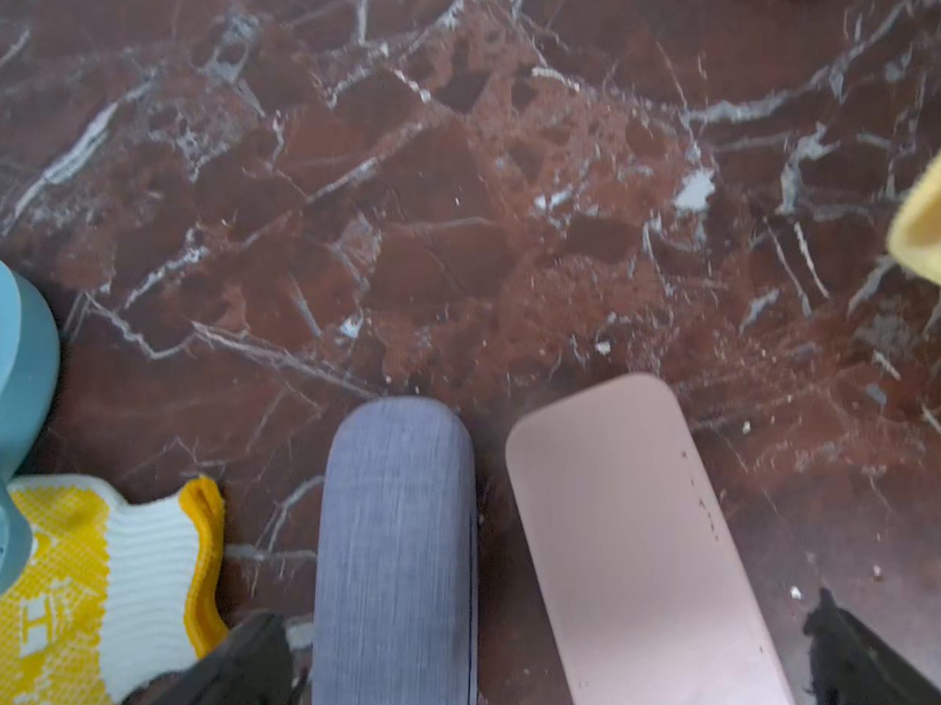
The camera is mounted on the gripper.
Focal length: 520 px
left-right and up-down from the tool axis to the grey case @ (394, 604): 5.5 cm left, then 7.2 cm down
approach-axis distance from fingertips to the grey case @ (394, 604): 6.3 cm
